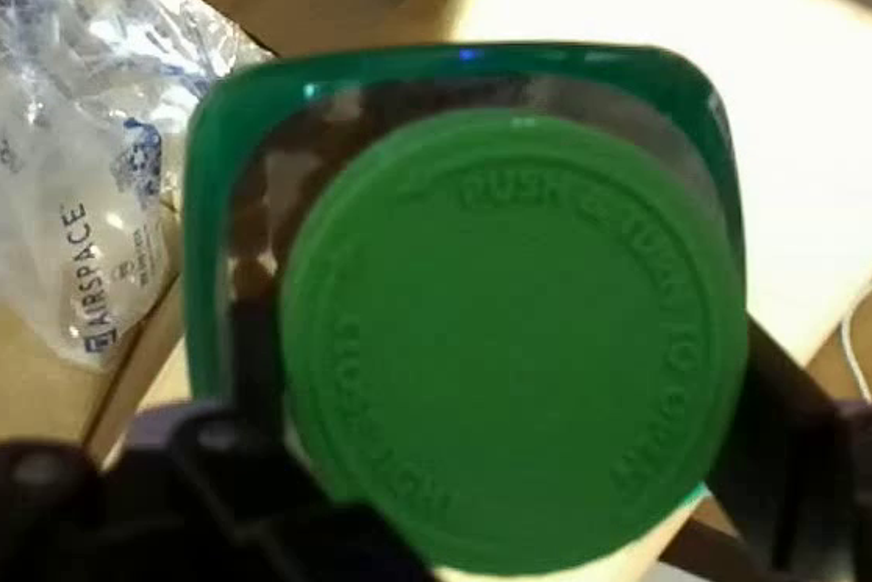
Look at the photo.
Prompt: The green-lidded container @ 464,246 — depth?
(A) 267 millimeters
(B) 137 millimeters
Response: (B) 137 millimeters

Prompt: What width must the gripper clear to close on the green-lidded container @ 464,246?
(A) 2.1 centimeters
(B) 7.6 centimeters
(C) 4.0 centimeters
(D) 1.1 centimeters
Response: (B) 7.6 centimeters

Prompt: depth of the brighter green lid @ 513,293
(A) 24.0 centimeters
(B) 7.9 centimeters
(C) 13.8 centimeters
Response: (C) 13.8 centimeters

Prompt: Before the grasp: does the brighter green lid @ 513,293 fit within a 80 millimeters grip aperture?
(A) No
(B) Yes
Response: (B) Yes

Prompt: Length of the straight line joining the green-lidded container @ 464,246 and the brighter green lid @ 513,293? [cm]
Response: 0.8 centimeters

